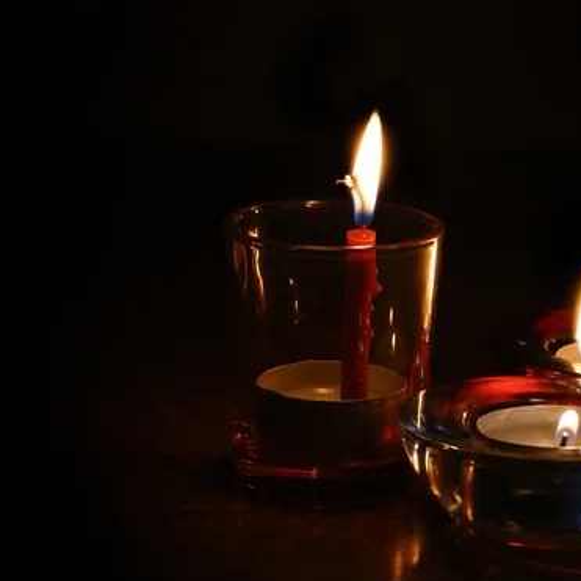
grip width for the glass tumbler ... 5 centimetres
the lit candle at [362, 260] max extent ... 7 centimetres
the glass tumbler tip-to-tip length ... 7 centimetres
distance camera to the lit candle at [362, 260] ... 60 centimetres
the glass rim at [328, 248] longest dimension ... 5 centimetres
